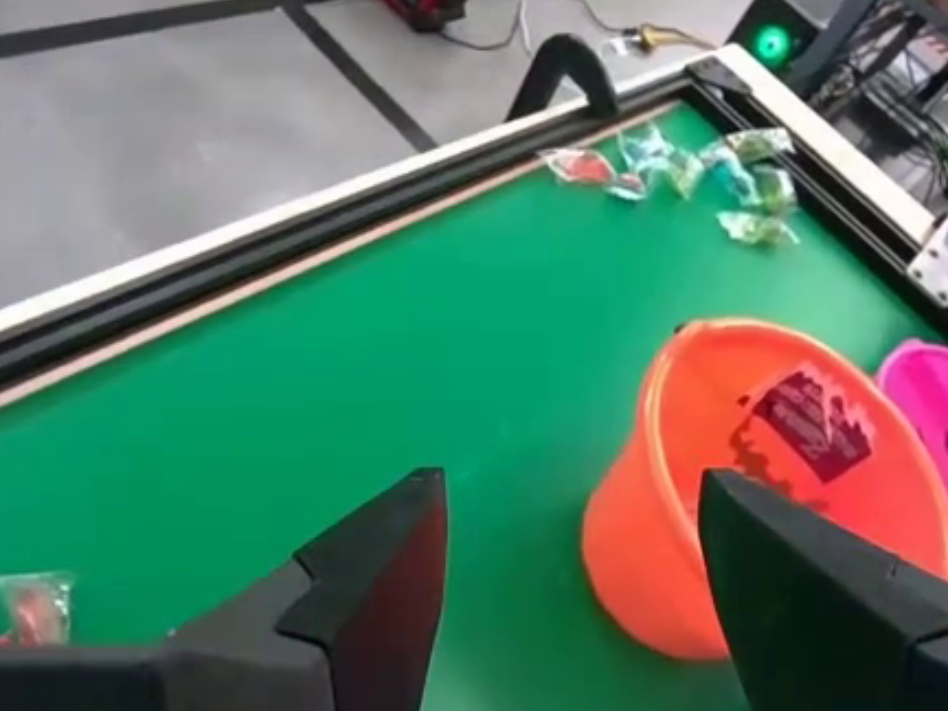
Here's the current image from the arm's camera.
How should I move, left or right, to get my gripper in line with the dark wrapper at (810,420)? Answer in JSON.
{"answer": "right"}
